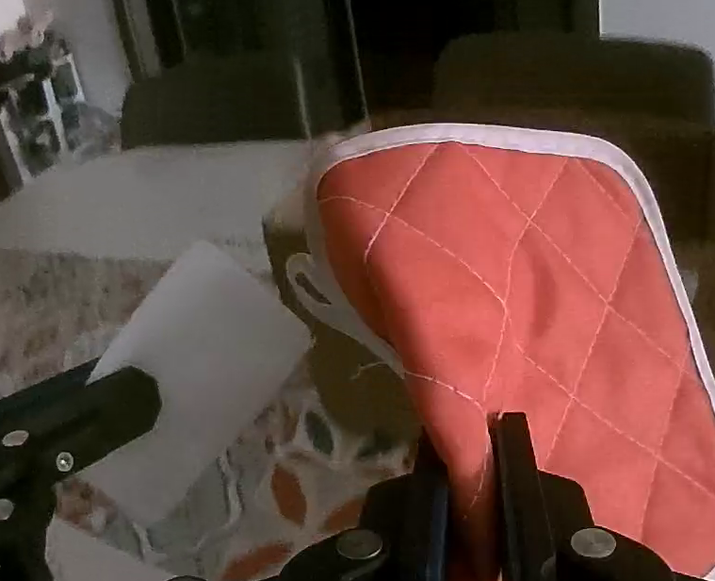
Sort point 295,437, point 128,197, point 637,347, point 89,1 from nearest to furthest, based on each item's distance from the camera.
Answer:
point 637,347 < point 295,437 < point 128,197 < point 89,1

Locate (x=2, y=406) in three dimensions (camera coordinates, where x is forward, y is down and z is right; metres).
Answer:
(0.127, 0.029, -0.092)

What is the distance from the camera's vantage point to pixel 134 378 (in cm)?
14.9

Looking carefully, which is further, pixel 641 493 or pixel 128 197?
pixel 128 197

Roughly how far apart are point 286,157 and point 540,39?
1.203 feet

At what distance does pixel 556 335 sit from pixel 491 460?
44mm

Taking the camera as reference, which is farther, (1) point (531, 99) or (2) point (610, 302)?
(1) point (531, 99)

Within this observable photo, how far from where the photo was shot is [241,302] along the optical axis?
0.548ft

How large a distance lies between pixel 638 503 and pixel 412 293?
7.6 cm

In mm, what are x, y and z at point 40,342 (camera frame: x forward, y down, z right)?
(537, 54, -333)

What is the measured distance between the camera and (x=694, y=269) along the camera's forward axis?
20.3 cm

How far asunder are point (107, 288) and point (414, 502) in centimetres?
57.5

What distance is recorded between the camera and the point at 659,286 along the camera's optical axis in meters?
0.144

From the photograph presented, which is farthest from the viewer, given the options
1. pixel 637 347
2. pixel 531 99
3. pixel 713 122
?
pixel 531 99

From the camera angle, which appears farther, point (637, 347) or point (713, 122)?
point (713, 122)

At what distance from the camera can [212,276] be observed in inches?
6.62

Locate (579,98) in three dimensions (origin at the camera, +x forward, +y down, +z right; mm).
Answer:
(650, -238, 267)

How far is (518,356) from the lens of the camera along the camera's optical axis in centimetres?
12.6

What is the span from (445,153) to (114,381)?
10.4 cm

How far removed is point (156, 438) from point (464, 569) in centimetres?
9.7

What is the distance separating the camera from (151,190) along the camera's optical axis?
0.784 m

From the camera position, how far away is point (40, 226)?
0.788 m

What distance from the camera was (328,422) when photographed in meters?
0.381
